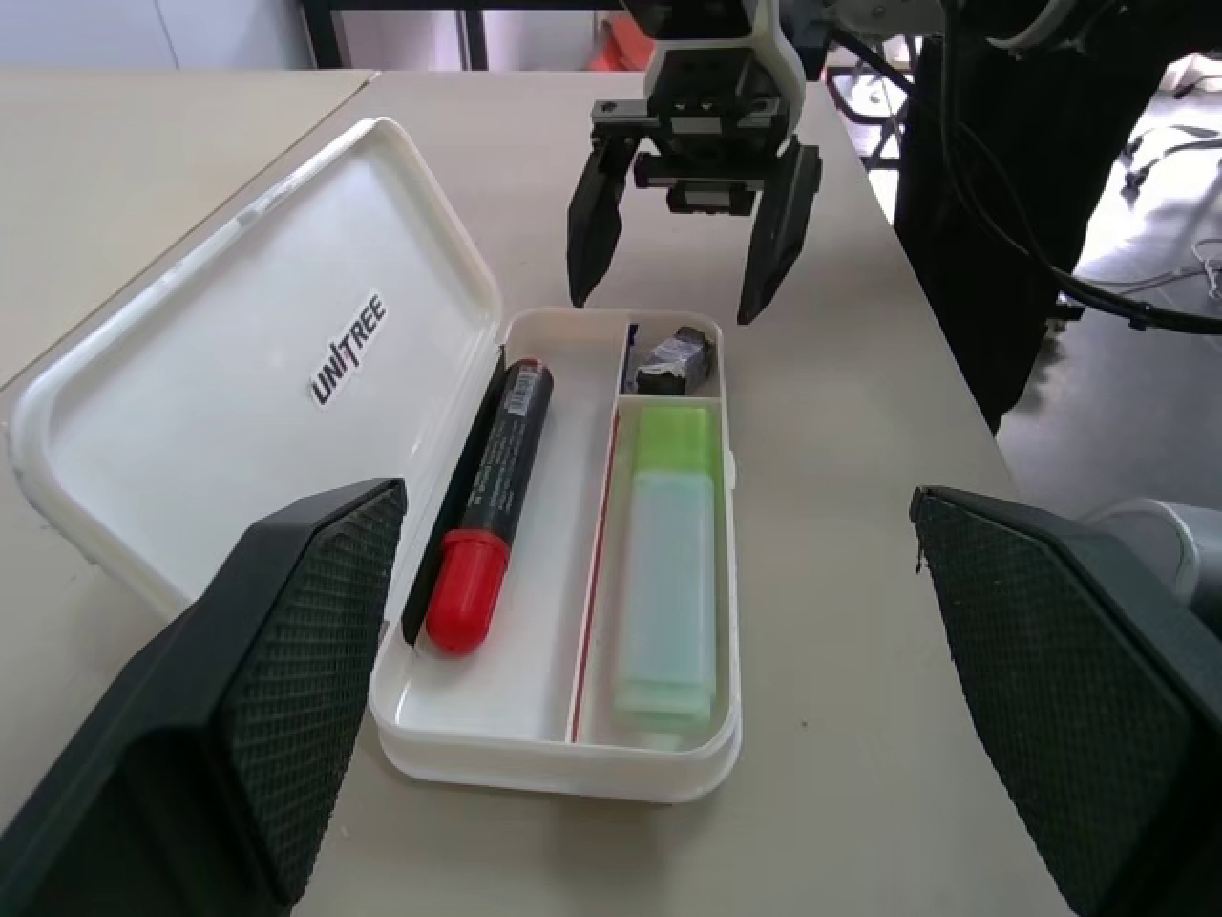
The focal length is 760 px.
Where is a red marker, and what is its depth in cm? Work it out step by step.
Position in the image: (478, 545)
Opposite edges: (469, 500), (521, 513)
Apparent size = √((521 − 469)² + (513 − 500)²) = 54 px
Actual size ≈ 1.6 cm
Distance from the camera = focal length × actual size ÷ apparent size = 760 × 1.6 ÷ 54 = 22.5 cm
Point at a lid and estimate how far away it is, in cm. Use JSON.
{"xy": [312, 354], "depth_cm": 19.2}
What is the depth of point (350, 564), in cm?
8.3
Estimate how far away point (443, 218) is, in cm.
26.9
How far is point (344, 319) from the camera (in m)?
0.208
